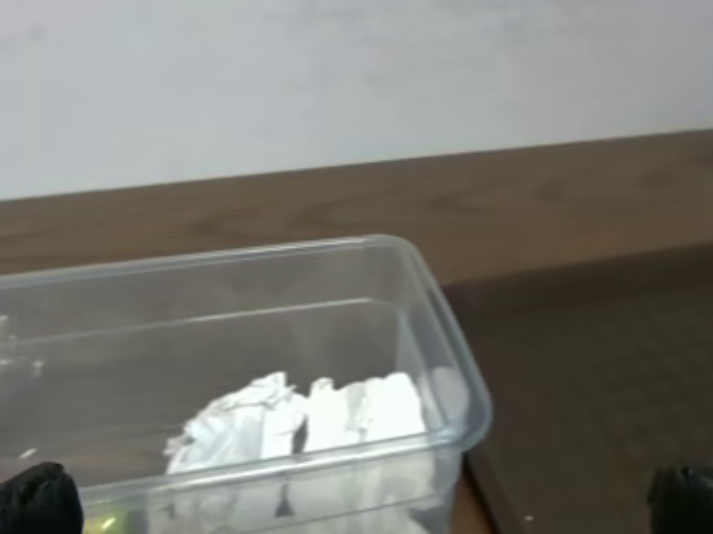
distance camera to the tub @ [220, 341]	31.3 centimetres
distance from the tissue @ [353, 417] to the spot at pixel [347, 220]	27.1 centimetres
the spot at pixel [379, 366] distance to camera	31.9 centimetres
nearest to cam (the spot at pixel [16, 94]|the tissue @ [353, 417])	The tissue @ [353, 417]
